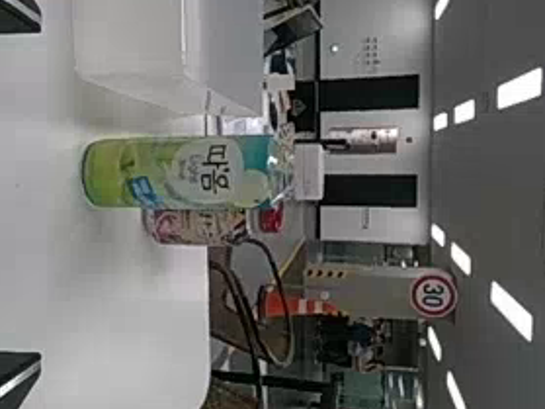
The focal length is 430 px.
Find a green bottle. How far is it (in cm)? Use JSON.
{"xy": [206, 173], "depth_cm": 30.3}
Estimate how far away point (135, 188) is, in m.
0.323
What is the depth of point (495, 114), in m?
5.542
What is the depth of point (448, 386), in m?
7.987
